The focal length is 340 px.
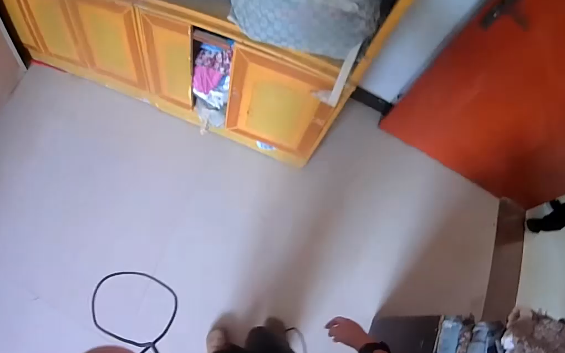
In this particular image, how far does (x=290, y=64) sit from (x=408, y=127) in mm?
912

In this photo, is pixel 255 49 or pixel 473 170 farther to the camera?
pixel 473 170

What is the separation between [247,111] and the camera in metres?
1.28

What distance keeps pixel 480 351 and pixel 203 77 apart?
1.33 meters

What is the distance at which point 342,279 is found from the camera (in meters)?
1.55

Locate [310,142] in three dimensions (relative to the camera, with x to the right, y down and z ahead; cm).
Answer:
(10.8, -13.4, 133.5)

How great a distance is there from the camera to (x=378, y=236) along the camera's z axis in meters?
1.64

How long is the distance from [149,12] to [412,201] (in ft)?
4.94

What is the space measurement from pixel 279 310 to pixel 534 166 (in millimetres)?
1520

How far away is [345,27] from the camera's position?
0.88 metres

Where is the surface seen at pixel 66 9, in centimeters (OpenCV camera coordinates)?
(-91.5, -71.6, 109.2)

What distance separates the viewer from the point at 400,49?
5.266 ft

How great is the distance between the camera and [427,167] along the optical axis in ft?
5.75

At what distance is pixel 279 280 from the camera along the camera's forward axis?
59.45 inches

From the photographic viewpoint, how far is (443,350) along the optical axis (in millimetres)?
821

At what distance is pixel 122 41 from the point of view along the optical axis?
1.19 m

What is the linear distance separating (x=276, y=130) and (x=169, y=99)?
0.51 m

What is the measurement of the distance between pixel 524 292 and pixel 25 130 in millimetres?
2887

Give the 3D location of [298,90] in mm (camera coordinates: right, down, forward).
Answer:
(47, -277, 1078)
